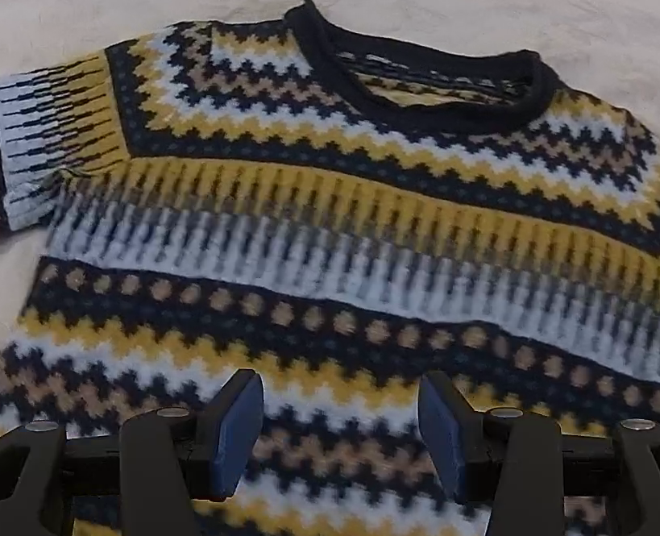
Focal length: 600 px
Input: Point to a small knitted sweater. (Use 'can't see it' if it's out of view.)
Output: (349, 226)
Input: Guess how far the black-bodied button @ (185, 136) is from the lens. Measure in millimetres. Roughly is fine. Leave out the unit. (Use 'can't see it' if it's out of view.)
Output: can't see it
